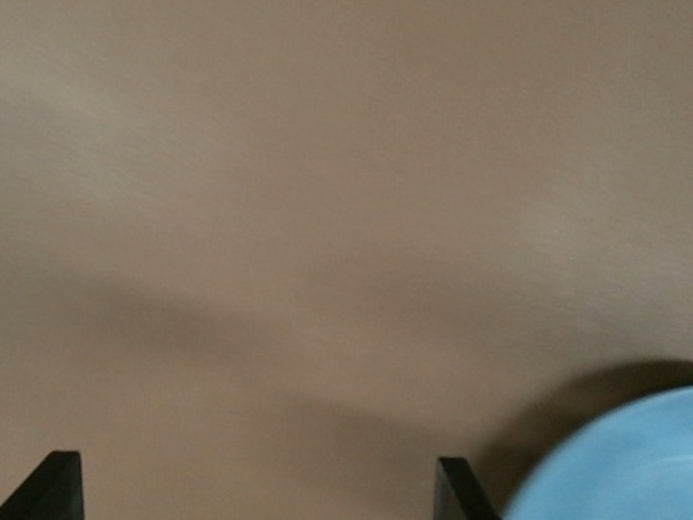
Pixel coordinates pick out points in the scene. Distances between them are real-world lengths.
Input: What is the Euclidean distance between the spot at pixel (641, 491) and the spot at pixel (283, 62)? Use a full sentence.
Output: The spot at pixel (641, 491) and the spot at pixel (283, 62) are 0.243 m apart.
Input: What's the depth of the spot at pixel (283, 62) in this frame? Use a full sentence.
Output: The spot at pixel (283, 62) appears at a camera distance of 0.259 m.
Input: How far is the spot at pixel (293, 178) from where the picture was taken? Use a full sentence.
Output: The distance between the lens and the spot at pixel (293, 178) is 0.263 m.
